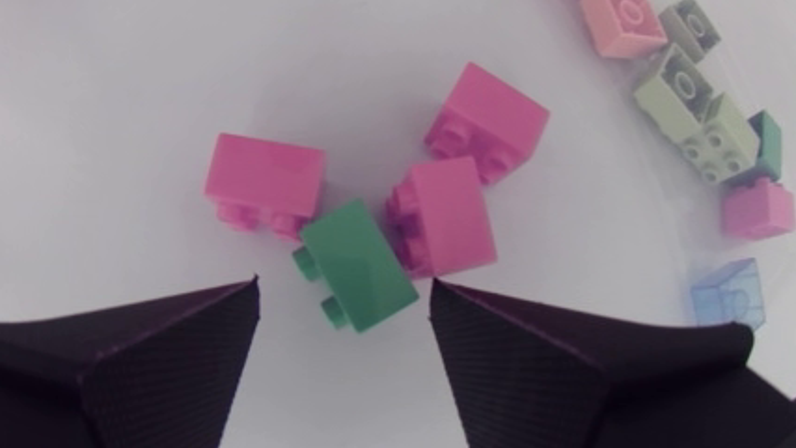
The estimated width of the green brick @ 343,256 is 2 cm.
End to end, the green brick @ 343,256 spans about 3 cm.
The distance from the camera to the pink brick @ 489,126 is 12 cm.
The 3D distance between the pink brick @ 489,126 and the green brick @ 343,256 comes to 6 cm.
